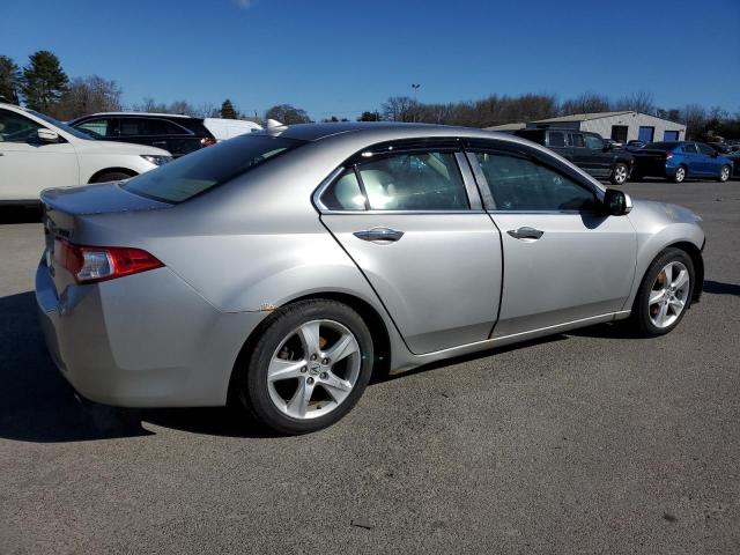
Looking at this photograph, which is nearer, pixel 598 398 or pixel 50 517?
pixel 50 517

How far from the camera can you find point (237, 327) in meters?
2.64

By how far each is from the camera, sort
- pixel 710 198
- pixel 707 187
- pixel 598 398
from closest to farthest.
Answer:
pixel 598 398 < pixel 710 198 < pixel 707 187

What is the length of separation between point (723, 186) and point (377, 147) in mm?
22300

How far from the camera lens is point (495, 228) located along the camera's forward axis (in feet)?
11.1

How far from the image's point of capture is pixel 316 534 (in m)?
2.26

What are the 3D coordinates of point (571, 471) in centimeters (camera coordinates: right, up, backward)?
(92, -89, -270)

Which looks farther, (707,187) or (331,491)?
(707,187)

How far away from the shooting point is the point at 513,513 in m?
2.39

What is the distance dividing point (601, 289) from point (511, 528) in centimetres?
210

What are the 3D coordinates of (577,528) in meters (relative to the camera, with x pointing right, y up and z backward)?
(0.81, -0.98, -2.31)

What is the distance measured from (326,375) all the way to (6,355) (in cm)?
231

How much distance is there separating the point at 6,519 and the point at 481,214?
2674mm

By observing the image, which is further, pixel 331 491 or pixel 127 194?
pixel 127 194

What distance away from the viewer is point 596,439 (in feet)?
9.75

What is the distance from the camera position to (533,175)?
3746mm

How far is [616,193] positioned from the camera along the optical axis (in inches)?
154

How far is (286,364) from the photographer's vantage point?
284 cm

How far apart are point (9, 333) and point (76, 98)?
190 feet

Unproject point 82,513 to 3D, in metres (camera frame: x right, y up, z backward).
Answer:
(-1.14, -0.94, -2.34)

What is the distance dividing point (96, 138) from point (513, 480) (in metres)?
9.03

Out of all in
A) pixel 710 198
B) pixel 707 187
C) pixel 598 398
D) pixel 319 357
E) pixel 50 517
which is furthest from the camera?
pixel 707 187

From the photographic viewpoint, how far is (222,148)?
356 centimetres
